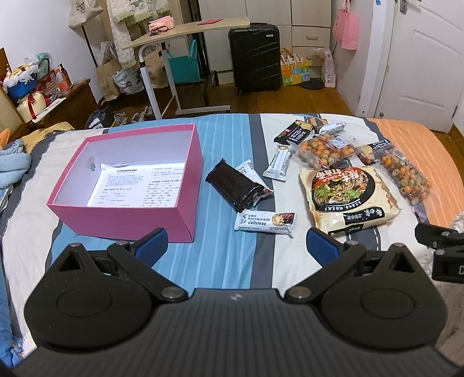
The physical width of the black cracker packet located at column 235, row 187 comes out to 5.5 cm.
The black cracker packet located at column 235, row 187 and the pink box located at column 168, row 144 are 17.8 cm apart.
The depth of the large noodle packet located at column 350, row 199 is 32.4 cm.
